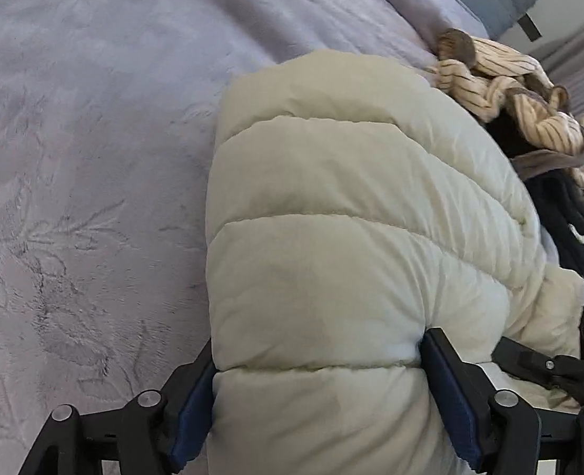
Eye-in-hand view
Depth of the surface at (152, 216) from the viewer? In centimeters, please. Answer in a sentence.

The surface at (152, 216) lies at roughly 15.4 centimeters from the camera.

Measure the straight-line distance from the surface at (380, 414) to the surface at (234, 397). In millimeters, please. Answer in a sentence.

The distance from the surface at (380, 414) to the surface at (234, 397) is 42 millimeters.

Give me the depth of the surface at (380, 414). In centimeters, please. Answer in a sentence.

The distance between the lens and the surface at (380, 414) is 7.8 centimeters.

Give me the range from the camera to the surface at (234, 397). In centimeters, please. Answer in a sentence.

The surface at (234, 397) lies at roughly 8.4 centimeters from the camera.

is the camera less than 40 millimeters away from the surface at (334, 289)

No.

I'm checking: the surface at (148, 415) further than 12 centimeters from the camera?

No.

